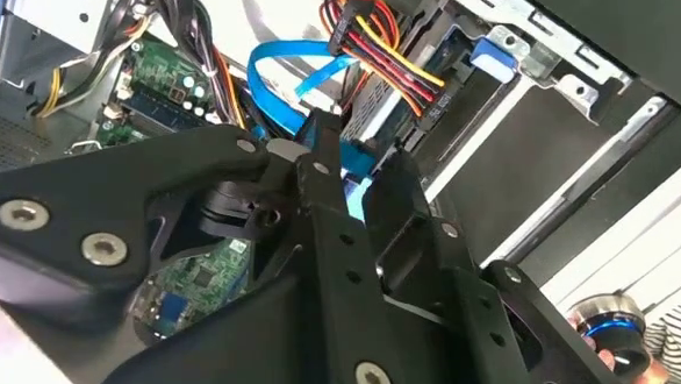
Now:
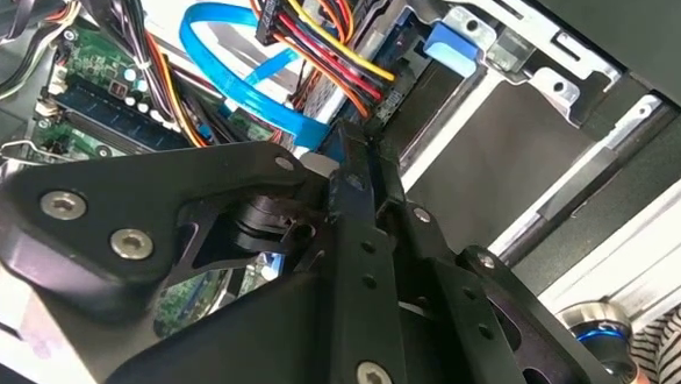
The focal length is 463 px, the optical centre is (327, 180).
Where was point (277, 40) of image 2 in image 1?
[344, 52]
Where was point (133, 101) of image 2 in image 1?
[190, 106]
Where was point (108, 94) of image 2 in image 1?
[168, 99]
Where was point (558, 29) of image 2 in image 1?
[581, 44]
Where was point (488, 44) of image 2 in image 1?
[523, 56]
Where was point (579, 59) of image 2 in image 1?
[598, 68]
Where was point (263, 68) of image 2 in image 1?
[310, 78]
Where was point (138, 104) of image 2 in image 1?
[195, 108]
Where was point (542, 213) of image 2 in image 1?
[566, 196]
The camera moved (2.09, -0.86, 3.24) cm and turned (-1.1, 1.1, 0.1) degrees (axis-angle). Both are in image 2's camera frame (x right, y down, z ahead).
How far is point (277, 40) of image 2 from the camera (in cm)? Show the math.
In image 1: (344, 52)
Lens distortion: small
Corrected for the turn = (344, 52) rotated by (1.1, -1.1, -0.1) degrees = (335, 42)
Disparity in x = 335 - 277 = 58 px
Pixels from centre = 335 - 327 = 8 px
Depth = (focal length × move right - pixels from centre × move ahead) / disparity = (463 × 2.09 - 8 × 3.24) / 58 = (967.67 - 25.92) / 58 = 941.75 / 58 = 16.2 cm
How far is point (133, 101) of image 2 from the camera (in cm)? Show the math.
In image 1: (190, 106)
Lens distortion: small
Corrected for the turn = (190, 106) rotated by (1.1, -1.1, -0.1) degrees = (180, 97)
Disparity in x = 180 - 133 = 47 px
Pixels from centre = 180 - 327 = -147 px
Depth = (focal length × move right - pixels from centre × move ahead) / disparity = (463 × 2.09 - (-147) × 3.24) / 47 = (967.67 - (-476.28)) / 47 = 1443.95 / 47 = 30.7 cm
